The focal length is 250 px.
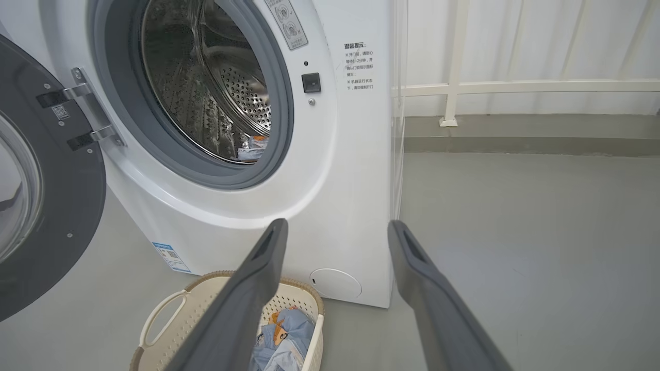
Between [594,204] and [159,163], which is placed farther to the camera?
[594,204]

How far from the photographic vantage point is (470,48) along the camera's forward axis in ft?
2.900

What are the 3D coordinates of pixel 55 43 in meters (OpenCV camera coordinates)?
(-0.385, -0.202, 0.342)

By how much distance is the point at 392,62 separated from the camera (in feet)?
0.821

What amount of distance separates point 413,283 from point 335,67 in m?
0.238

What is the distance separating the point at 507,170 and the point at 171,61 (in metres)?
0.995

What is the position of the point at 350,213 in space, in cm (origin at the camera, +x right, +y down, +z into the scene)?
(3.4, 4.1, 36.9)

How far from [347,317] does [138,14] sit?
2.023ft

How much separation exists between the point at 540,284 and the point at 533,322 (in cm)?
9.2

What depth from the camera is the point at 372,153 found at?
30.5 cm

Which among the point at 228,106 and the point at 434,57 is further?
the point at 434,57

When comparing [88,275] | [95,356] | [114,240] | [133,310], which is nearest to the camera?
[95,356]

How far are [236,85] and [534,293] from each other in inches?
32.03

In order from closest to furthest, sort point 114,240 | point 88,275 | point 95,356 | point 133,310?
1. point 95,356
2. point 133,310
3. point 88,275
4. point 114,240

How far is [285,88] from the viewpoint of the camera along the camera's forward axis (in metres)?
0.308

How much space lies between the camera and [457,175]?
85.3 cm

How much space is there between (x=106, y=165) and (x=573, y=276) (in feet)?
3.087

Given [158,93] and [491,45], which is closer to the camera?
[158,93]

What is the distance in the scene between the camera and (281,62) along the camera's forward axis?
0.953ft

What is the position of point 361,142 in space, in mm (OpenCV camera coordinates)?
(40, -50, 301)

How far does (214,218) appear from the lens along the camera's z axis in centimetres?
48.4

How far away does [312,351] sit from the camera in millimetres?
325

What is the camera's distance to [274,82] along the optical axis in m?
0.301
